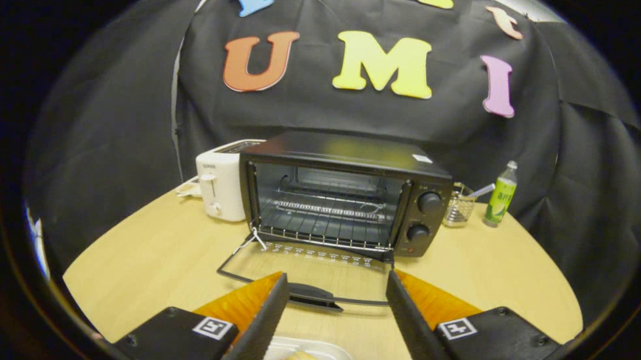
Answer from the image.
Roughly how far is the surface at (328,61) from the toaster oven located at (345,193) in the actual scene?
53.5cm
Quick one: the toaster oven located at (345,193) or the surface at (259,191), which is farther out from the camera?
the toaster oven located at (345,193)
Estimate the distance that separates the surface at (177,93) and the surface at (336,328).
108.6cm
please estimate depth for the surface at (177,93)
73.0cm
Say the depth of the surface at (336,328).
21.9cm
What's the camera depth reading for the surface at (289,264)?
33.4cm
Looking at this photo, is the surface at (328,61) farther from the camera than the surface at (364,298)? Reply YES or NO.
YES
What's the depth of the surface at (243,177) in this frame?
33.3cm
